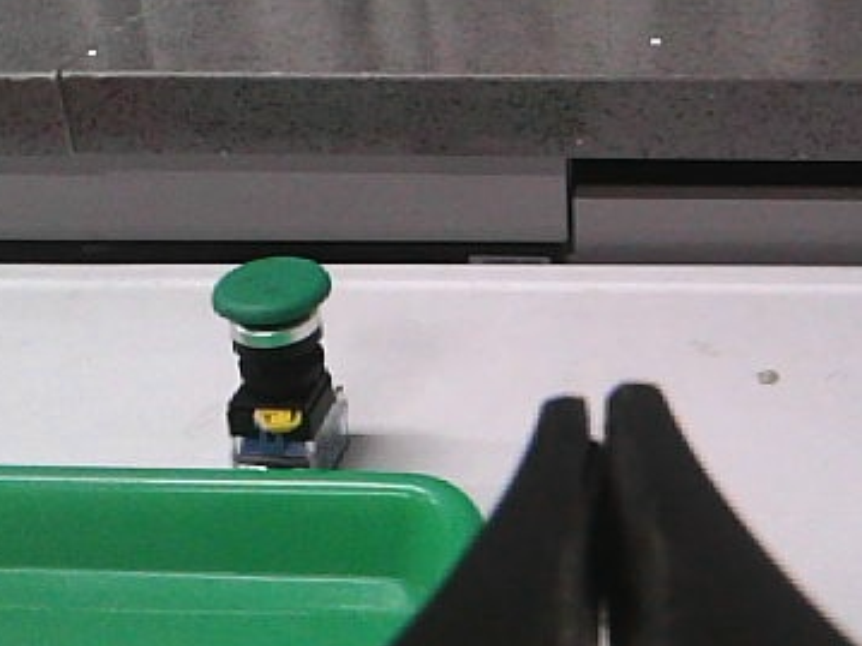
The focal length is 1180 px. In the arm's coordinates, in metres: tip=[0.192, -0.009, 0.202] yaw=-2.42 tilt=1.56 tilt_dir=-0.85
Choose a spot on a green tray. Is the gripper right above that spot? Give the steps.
Green tray: at (121, 491)
Where the gripper would land: below the image
Gap right in the image ≈ -0.153 m
Gap up in the image ≈ 0.213 m
Image right, in the arm's axes = (cos(yaw), sin(yaw)) = (cos(-2.42), sin(-2.42)) = (-0.751, -0.661)
Image up, in the arm's axes = (-sin(yaw), cos(yaw)) = (0.661, -0.751)
Move = gap right * image right + gap up * image up = -0.153 * (-0.751, -0.661) + 0.213 * (0.661, -0.751) = (0.256, -0.059) m
New position = tip + move = (0.192, -0.009) + (0.256, -0.059) = (0.448, -0.068) m
Distance to move = sqrt(0.256^2 + (-0.059)^2) = 0.263 m
Lined up (within 0.02 m)? 0.263 >= 0.02, so no
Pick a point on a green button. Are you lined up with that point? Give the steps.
Green button: at (279, 361)
Where the gripper would land: below the image
Gap right in the image ≈ -0.108 m
Gap up in the image ≈ 0.241 m
Image right, in the arm's axes = (cos(yaw), sin(yaw)) = (cos(-2.42), sin(-2.42)) = (-0.751, -0.661)
Image up, in the arm's axes = (-sin(yaw), cos(yaw)) = (0.661, -0.751)
Move = gap right * image right + gap up * image up = -0.108 * (-0.751, -0.661) + 0.241 * (0.661, -0.751) = (0.240, -0.110) m
New position = tip + move = (0.192, -0.009) + (0.240, -0.110) = (0.432, -0.119) m
Distance to move = sqrt(0.240^2 + (-0.110)^2) = 0.264 m
Lined up (within 0.02 m)? 0.264 >= 0.02, so no
